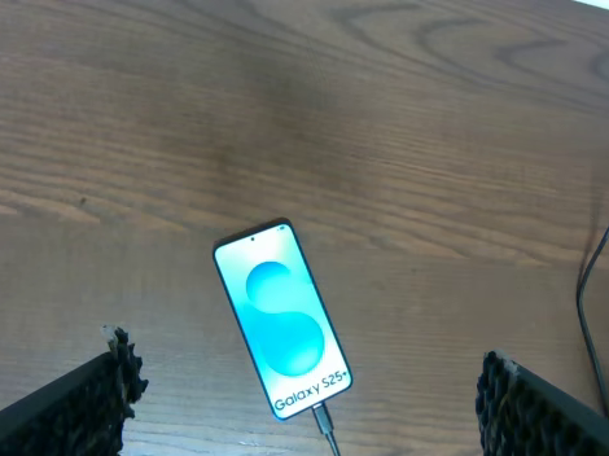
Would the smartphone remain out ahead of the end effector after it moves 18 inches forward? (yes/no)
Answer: No.
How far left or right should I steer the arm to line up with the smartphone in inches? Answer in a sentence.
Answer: Seen from the wrist camera, the smartphone is offset from the fingertips by 0.7 inches to the left.
